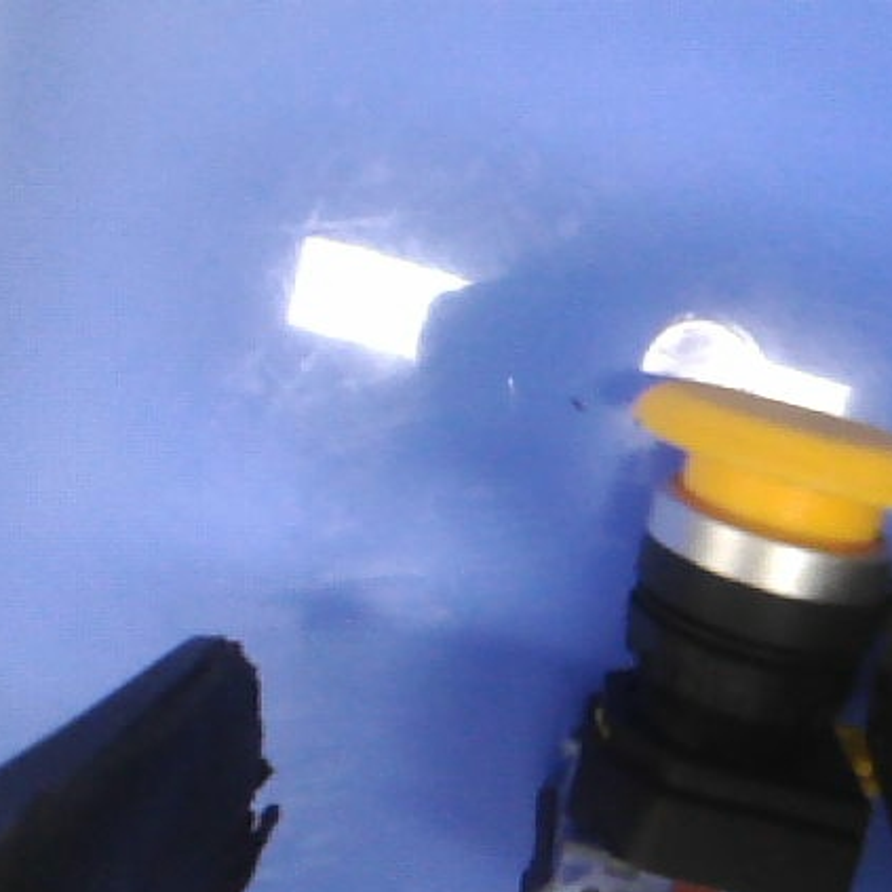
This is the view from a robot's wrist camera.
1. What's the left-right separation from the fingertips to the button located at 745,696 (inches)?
right 0.8 in
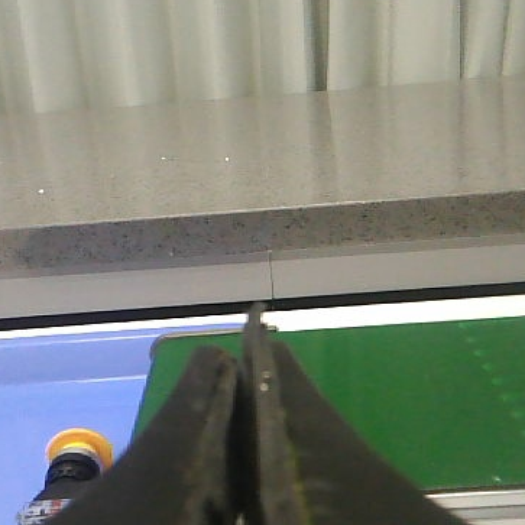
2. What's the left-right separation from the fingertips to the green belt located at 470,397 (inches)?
right 4.7 in
